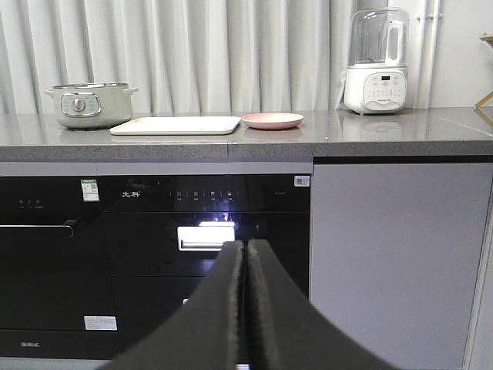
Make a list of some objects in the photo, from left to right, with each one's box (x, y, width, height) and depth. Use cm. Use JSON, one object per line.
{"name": "silver cooking pot", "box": [45, 83, 93, 45], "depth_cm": 120.2}
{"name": "white cutting board", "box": [109, 116, 132, 19], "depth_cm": 126.0}
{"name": "pink plate", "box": [242, 113, 62, 17], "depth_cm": 129.8}
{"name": "white blender", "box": [344, 8, 65, 106], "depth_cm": 135.0}

